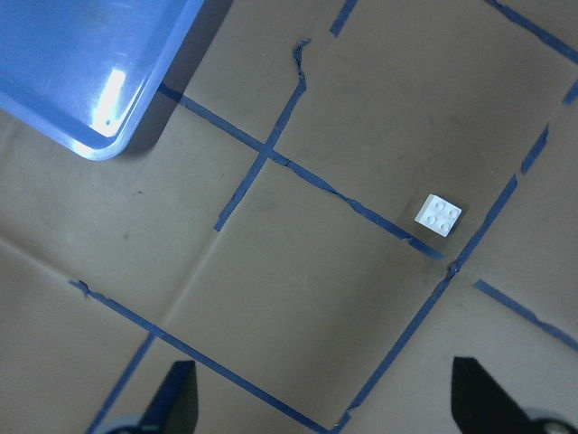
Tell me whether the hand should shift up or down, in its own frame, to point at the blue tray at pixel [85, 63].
Up.

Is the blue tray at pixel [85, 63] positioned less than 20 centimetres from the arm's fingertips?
No.

